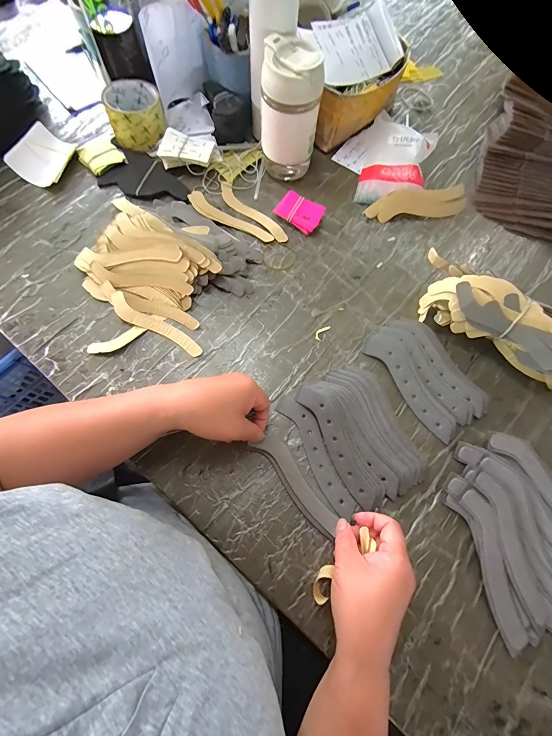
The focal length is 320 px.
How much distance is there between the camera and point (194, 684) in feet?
0.644

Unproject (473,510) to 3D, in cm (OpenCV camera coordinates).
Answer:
(22.1, 16.0, 35.6)

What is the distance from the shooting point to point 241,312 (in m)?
0.450

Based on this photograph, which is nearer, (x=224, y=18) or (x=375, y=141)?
(x=224, y=18)

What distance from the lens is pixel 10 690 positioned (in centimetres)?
15.3

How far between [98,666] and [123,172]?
1.992 feet

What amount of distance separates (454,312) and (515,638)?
1.186 feet

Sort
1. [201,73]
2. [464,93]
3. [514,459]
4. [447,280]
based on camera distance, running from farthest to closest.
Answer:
[464,93] → [201,73] → [447,280] → [514,459]

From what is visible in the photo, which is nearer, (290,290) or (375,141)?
(290,290)

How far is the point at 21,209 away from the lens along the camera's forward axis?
0.489 m

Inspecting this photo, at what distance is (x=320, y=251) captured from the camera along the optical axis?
48.9cm

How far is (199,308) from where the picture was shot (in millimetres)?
453

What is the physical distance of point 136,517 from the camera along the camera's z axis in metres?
0.266

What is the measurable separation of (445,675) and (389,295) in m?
0.439

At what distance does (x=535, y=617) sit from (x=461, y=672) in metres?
0.095

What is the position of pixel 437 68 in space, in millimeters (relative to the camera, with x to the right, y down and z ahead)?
(323, -598, 635)

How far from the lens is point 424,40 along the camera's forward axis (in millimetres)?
660

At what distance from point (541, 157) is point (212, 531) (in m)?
0.746

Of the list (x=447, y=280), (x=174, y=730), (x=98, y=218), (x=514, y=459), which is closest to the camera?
(x=174, y=730)

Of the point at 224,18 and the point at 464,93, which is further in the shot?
the point at 464,93

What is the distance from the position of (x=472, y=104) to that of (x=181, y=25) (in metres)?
0.534

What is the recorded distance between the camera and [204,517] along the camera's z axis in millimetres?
358

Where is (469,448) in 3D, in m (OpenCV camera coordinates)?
(0.235, 0.098, 0.387)
